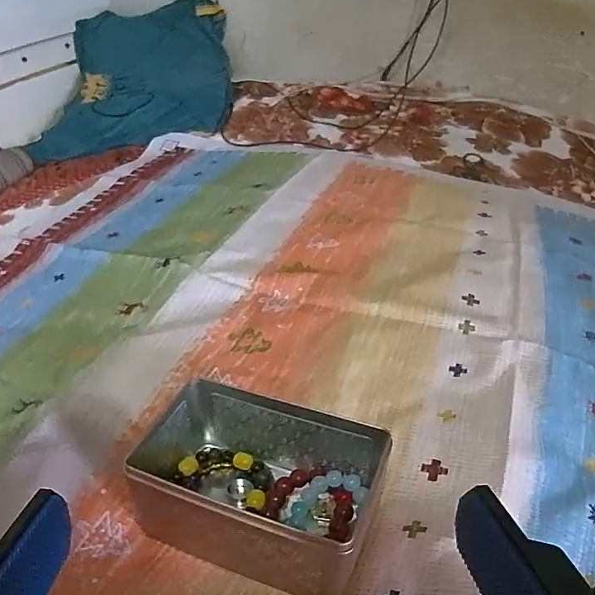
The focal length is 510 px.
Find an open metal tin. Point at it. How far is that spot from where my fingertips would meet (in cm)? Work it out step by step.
Where the fingertips would meet: pixel (275, 501), depth: about 12.9 cm
Open metal tin: pixel (240, 549), depth: about 27.7 cm
Forward = object depth - fingertip depth = 27.7 - 12.9 = 14.8 cm
Right of the fingertips: about -1.9 cm
Down from the fingertips: about 7.1 cm
Total distance = sqrt(forward^2 + right^2 + down^2) = sqrt(14.8^2 + (-1.9)^2 + 7.1^2) = 16.5 cm
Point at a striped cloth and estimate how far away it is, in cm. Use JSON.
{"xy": [563, 350], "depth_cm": 44.2}
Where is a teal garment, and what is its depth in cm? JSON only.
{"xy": [141, 69], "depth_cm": 101.7}
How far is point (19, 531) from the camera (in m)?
0.088
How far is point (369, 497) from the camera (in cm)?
27.3
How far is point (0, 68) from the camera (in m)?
0.933
